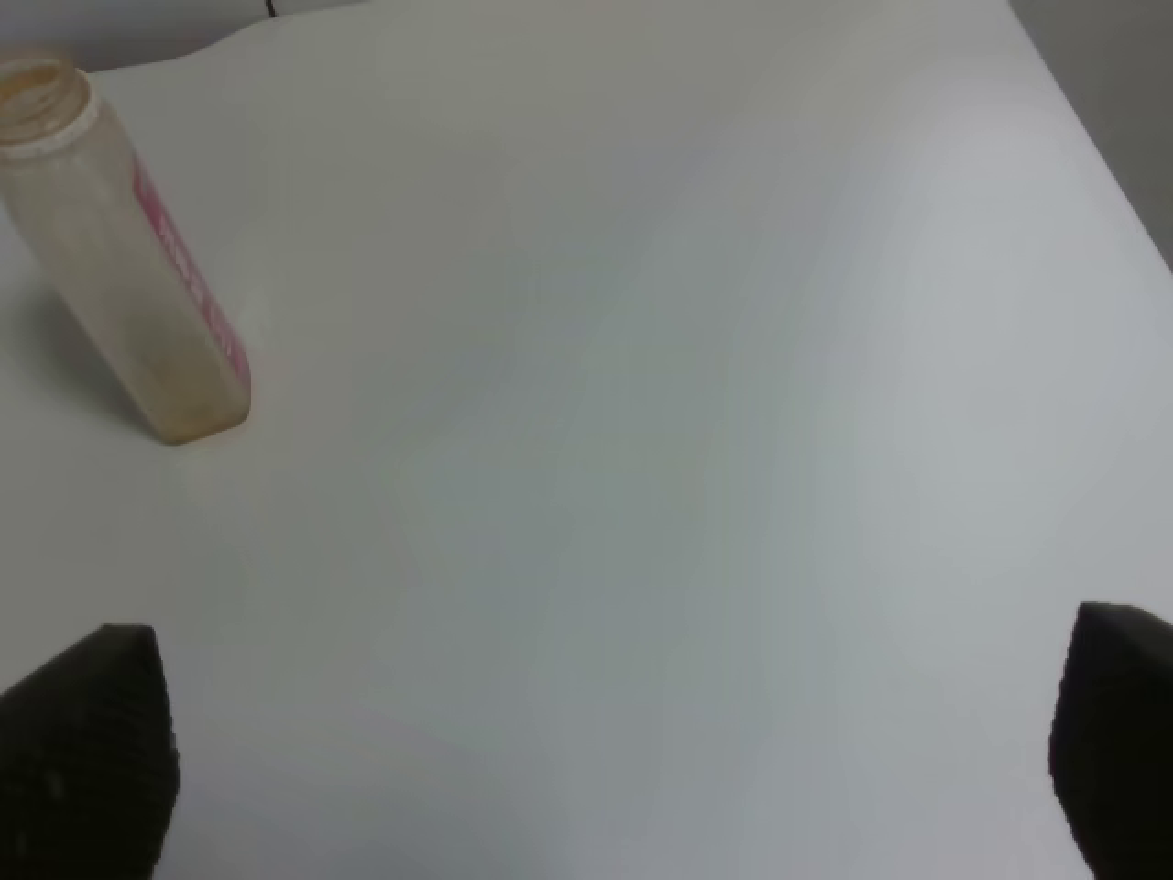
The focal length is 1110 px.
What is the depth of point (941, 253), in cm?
47.6
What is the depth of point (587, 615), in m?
0.38
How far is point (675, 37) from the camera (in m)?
0.58
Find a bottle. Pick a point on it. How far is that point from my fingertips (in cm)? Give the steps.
Where the fingertips would meet: pixel (612, 718), depth ≈ 12.0 cm
Bottle: pixel (79, 193), depth ≈ 33.8 cm
Ahead = object depth − fingertip depth = 33.8 − 12.0 = 21.8 cm
Right of the fingertips ≈ -15.5 cm
Down from the fingertips ≈ -10.4 cm
Straight-line distance = √(ahead² + right² + down²) = √(21.8² + (-15.5)² + (-10.4)²) = 28.7 cm
